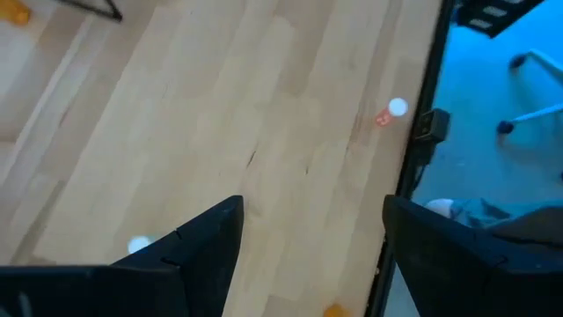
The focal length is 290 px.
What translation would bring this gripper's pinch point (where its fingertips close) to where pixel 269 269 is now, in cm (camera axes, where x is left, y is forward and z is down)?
(3.1, 30.6, 13.9)

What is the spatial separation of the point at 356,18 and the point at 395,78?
0.426ft

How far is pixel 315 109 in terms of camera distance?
1.541 ft

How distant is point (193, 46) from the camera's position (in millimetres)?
468

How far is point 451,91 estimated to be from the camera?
1.46m

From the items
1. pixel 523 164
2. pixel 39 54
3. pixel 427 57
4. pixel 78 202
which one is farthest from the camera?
pixel 523 164

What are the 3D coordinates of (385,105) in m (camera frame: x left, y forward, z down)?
(-0.175, 0.486, -0.096)

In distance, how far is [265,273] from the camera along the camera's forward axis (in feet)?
1.36

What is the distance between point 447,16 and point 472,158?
110.5cm

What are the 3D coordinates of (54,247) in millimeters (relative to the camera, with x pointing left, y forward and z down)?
(319, 391, 120)

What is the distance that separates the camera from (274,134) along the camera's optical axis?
454 millimetres

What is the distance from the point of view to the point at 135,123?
43.4cm

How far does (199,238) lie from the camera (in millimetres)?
70

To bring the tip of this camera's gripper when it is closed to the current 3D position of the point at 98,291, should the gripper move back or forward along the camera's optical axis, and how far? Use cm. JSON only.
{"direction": "back", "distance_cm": 7.3}

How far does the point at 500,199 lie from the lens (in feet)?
4.50

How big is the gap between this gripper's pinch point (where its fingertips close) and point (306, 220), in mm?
333

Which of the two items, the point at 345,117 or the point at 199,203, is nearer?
the point at 199,203

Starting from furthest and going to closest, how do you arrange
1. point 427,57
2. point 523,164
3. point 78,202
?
point 523,164, point 427,57, point 78,202

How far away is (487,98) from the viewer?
1.49 metres

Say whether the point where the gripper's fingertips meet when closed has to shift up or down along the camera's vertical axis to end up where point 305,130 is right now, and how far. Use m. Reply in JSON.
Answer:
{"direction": "up", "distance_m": 0.069}

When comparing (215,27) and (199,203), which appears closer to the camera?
(199,203)

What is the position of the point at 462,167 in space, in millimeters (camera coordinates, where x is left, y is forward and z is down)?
(-874, 1382, 30)

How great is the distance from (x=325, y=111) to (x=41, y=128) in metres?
0.43

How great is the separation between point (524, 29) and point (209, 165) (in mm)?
2035

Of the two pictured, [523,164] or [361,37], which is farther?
[523,164]

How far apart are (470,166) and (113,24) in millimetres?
1535

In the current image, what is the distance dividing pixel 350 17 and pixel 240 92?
24.6 centimetres
